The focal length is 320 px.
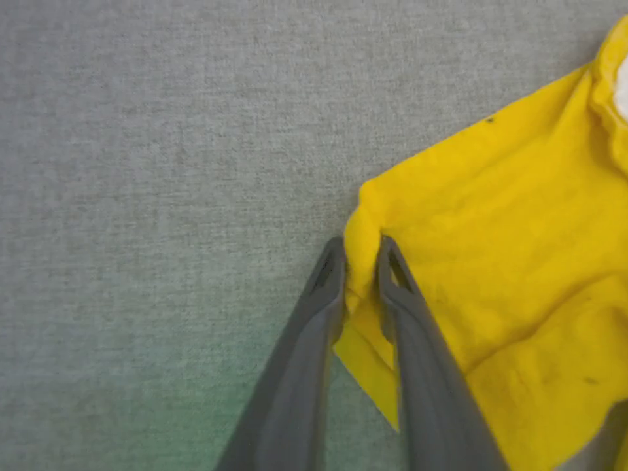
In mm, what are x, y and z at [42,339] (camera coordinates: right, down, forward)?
(-80, 31, 102)

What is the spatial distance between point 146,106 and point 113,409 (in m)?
0.092

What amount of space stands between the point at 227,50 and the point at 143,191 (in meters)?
0.053

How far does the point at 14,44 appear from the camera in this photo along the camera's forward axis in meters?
0.111

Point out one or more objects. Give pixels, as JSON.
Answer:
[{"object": "sleeve", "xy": [488, 216]}]

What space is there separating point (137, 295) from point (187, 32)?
86mm

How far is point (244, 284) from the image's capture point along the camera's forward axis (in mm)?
98

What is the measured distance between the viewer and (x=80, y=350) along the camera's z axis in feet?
0.330

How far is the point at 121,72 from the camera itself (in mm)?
108

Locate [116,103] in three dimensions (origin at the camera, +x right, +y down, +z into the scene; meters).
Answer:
(-0.063, -0.043, 0.107)

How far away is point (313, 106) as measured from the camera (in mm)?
103

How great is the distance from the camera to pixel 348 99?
103 millimetres

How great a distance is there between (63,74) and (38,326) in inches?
3.18

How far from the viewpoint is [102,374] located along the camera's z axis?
0.326 feet

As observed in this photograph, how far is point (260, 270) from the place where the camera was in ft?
0.322
